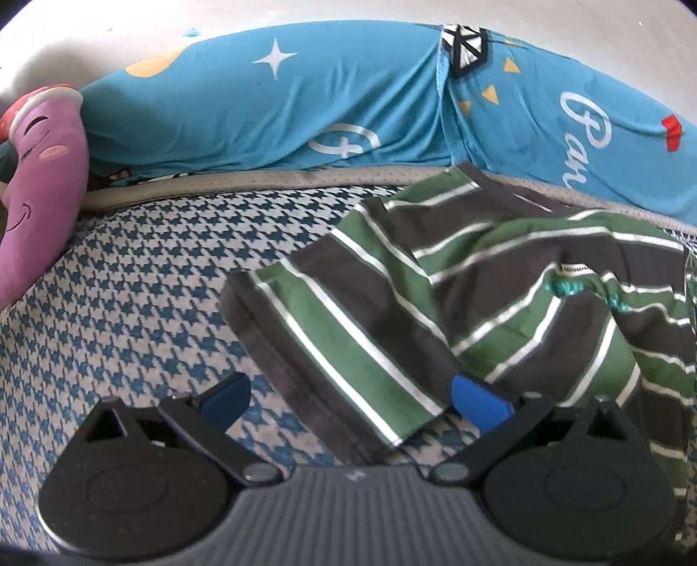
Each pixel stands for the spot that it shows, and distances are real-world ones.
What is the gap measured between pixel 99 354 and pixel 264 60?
13.23 inches

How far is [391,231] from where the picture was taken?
0.868 ft

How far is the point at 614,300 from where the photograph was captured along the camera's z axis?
0.727 ft

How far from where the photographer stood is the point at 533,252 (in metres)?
0.242

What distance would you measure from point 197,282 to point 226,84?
9.16 inches

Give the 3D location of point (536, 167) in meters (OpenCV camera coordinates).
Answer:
(0.212, -0.155, 0.315)

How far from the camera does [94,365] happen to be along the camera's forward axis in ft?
0.667

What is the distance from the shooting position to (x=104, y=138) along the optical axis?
314 millimetres

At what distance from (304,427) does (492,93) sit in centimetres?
35.6

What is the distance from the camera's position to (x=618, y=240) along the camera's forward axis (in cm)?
24.4

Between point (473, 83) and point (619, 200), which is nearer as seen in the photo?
point (473, 83)

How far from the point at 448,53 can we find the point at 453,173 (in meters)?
0.134

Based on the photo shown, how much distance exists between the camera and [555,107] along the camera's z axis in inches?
10.62

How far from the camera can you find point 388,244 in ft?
0.842

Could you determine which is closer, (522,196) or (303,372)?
(303,372)

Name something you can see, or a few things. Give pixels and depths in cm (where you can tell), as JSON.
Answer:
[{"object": "houndstooth bed cover", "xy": [131, 305], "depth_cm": 23.8}, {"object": "purple plush toy", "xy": [39, 174]}, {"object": "long bright blue printed pillow", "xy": [262, 118], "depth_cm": 31.0}]

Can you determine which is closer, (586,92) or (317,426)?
(317,426)

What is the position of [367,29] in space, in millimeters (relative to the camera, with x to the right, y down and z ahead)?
(12, -279, 249)
